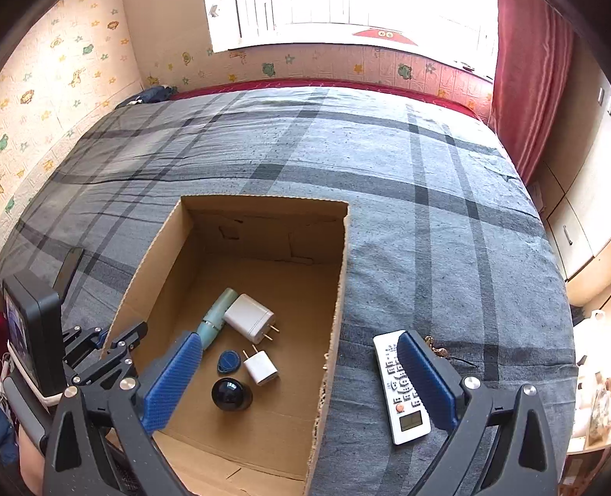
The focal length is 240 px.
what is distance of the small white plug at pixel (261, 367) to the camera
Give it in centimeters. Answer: It's roughly 22.7 centimetres from the lens.
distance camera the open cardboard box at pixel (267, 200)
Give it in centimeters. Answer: It's about 26.4 centimetres away.
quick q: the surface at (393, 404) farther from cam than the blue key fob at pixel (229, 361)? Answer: no
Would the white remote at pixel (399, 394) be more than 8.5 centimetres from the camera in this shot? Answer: yes
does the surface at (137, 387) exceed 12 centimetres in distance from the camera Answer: no
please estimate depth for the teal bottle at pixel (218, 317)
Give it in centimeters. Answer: Its depth is about 27.0 centimetres.
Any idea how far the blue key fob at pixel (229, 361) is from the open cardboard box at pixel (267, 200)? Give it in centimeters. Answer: 19.4 centimetres
